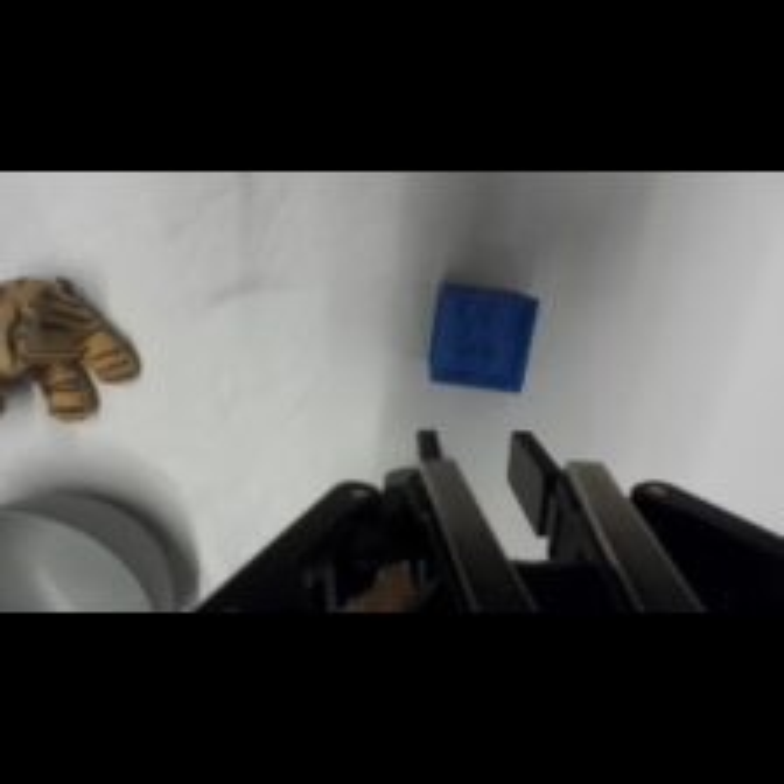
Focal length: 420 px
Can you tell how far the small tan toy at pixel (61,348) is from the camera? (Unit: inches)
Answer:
10.7 inches
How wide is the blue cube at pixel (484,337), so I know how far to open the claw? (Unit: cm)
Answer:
5.6 centimeters
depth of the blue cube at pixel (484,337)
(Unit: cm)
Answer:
24.6 centimeters
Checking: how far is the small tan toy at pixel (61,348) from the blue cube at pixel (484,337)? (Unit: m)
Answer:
0.267 meters
